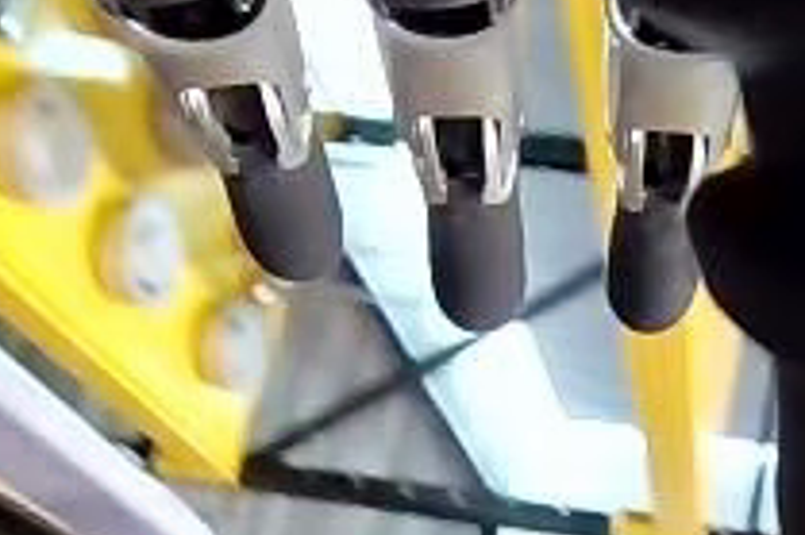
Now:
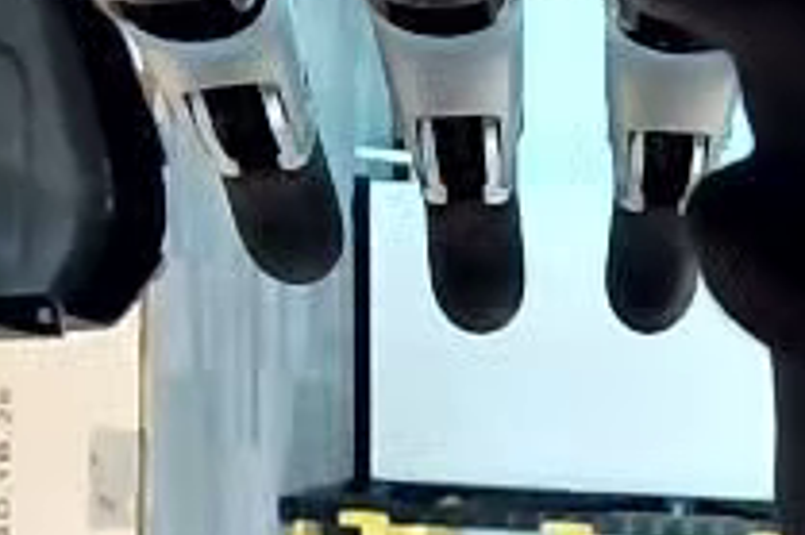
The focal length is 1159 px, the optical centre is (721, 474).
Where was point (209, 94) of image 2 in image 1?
on the gripper
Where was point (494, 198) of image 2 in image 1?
on the gripper
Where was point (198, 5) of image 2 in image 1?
on the gripper
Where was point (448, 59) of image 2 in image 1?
on the gripper
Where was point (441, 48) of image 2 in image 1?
on the gripper
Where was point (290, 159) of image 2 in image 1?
on the gripper
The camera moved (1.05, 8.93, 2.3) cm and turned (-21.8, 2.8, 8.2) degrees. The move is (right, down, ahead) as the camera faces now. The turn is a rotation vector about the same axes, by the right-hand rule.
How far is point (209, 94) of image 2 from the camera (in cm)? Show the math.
Match in image 1: it moves with the camera, so can't triangulate
Estimated depth ~ 13.2 cm
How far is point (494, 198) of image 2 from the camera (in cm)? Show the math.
Match in image 1: it moves with the camera, so can't triangulate
Estimated depth ~ 16.5 cm
